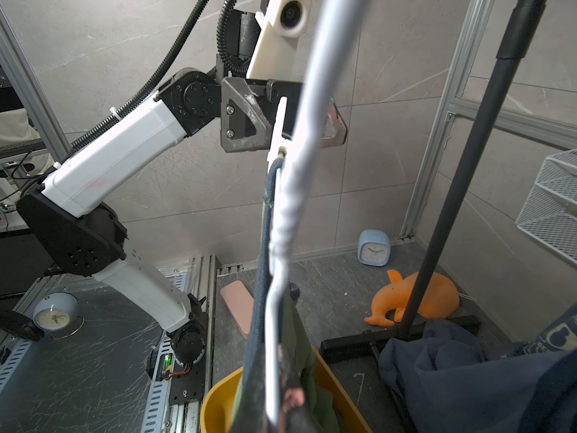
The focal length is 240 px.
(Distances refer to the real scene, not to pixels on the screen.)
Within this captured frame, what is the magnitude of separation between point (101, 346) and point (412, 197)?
1.009 metres

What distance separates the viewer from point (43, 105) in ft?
1.655

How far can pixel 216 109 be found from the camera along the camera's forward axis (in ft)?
0.978

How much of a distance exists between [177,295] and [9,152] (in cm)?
63.8

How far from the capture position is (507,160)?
0.583 meters

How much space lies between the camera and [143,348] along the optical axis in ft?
1.902

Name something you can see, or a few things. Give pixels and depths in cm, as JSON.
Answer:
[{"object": "small clock", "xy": [373, 247], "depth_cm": 75.1}, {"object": "orange plush", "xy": [440, 296], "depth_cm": 59.9}]

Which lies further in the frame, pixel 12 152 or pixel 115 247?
pixel 12 152

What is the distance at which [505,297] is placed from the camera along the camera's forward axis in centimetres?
62.3

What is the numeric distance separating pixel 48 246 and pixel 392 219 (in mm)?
913

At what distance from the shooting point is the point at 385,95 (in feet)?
2.183

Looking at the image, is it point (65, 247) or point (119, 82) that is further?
point (119, 82)

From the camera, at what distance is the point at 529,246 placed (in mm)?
559

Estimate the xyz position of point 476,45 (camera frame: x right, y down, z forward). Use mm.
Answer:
(458, -389, 614)

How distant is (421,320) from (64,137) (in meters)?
0.955

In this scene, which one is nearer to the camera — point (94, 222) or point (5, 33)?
point (94, 222)

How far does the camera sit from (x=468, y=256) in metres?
0.710

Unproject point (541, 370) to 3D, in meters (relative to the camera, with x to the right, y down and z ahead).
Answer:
(0.191, 0.109, 0.193)
